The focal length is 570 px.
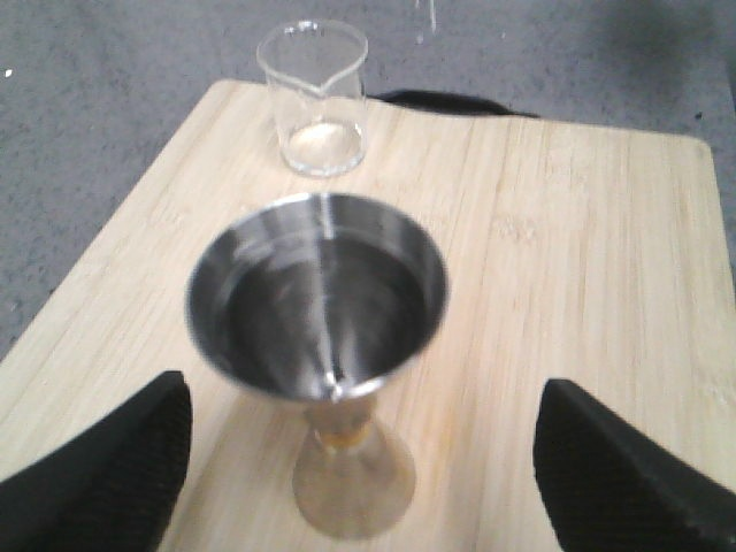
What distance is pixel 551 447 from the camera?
107 mm

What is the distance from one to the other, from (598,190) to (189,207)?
19.7 cm

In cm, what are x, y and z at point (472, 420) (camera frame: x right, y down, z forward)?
(3.7, 6.0, 20.3)

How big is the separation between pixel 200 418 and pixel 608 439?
0.159 metres

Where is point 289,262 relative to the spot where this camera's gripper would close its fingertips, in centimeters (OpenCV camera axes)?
(-1.8, -3.1, 1.2)

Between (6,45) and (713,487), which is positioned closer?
(713,487)

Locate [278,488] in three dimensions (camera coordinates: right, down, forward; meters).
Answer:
(-0.030, 0.079, 0.192)

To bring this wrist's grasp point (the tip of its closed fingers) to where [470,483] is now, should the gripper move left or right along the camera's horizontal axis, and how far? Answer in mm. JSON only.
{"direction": "right", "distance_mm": 34}

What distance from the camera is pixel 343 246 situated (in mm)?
128

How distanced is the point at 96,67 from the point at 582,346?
35.6 cm

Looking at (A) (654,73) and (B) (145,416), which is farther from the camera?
(A) (654,73)

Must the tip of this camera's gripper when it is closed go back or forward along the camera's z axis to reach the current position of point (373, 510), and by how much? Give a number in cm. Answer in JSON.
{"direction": "forward", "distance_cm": 7.0}

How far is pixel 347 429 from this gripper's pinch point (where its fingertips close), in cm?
3.2

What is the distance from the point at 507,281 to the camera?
9.50 inches

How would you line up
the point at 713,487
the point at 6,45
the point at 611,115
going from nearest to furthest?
the point at 713,487
the point at 611,115
the point at 6,45

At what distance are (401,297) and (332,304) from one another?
0.059 feet

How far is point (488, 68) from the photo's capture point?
37.4 cm

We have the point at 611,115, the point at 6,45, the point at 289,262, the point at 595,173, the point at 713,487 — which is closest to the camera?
the point at 713,487

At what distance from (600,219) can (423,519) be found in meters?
0.155

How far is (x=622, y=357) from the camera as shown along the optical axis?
21.6 centimetres

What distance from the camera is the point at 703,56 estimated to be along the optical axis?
1.225ft

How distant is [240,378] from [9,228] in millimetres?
250

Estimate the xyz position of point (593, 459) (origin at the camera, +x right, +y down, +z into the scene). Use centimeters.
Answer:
(3.6, 3.3, 9.1)

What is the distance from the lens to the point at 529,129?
0.997ft

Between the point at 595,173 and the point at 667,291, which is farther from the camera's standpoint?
the point at 595,173

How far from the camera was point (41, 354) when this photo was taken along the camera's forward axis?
8.92 inches

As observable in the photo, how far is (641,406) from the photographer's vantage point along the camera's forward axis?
20.3 centimetres
